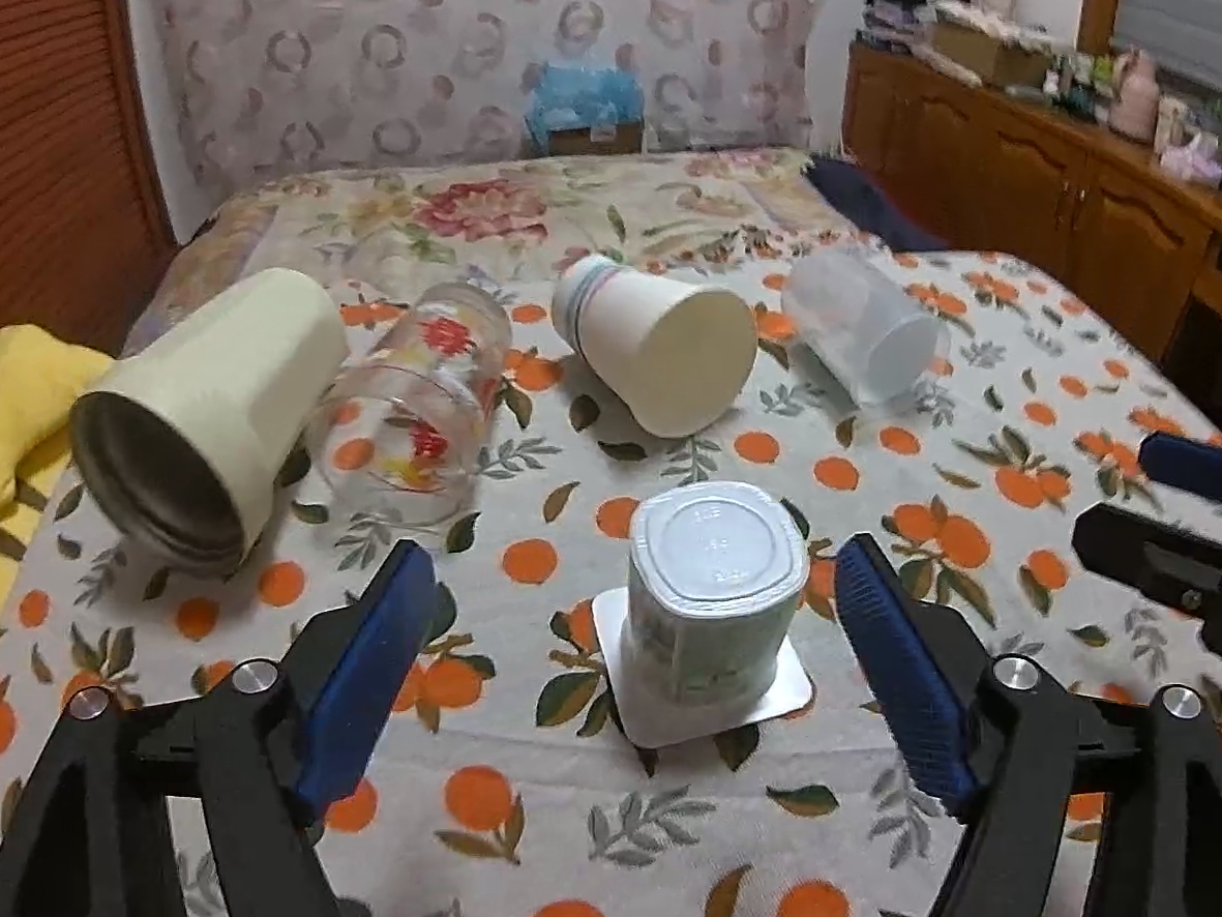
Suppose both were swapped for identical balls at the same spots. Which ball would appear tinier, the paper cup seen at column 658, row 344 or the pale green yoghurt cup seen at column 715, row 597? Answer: The paper cup
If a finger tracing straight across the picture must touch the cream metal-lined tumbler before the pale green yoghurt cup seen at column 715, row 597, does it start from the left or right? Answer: Left
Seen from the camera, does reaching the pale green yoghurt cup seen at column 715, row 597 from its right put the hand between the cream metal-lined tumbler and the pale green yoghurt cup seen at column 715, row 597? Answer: No
